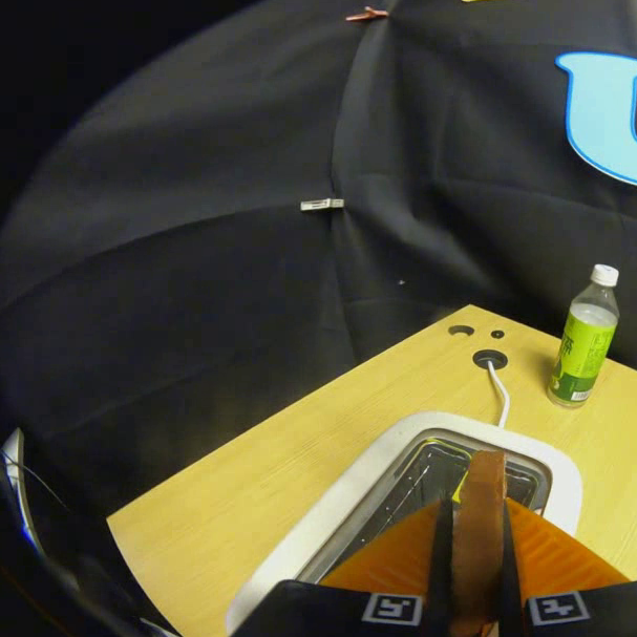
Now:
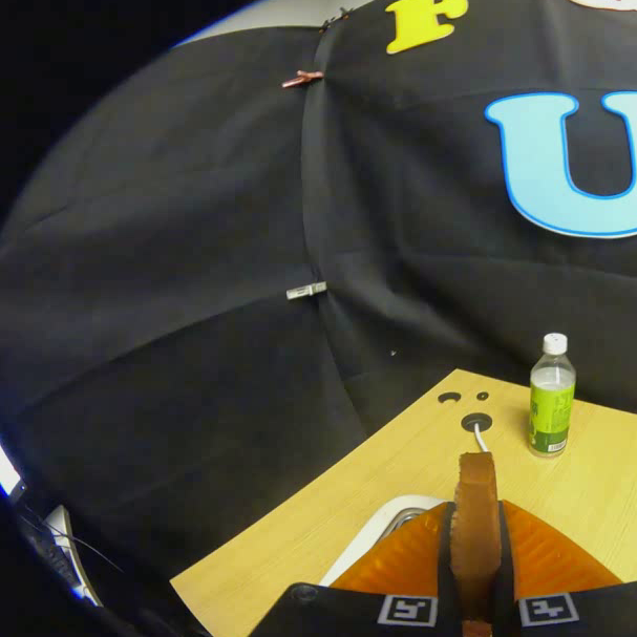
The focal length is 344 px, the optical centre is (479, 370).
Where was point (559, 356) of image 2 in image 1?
[607, 290]
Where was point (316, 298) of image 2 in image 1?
[330, 214]
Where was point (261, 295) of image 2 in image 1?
[273, 203]
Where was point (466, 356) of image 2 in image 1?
[482, 293]
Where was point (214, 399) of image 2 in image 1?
[199, 310]
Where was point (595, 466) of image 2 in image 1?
[617, 425]
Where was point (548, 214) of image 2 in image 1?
[606, 158]
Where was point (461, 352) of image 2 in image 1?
[478, 288]
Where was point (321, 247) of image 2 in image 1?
[347, 164]
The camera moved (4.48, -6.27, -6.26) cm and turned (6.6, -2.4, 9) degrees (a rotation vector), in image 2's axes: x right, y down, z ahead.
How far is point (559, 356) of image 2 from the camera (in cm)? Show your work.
Match in image 1: (607, 290)
Lens distortion: too large to triangulate
Depth by eye ≈ 43.6 cm
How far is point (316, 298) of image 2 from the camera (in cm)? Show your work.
Match in image 1: (330, 214)
Lens distortion: too large to triangulate
Depth by eye ≈ 74.6 cm
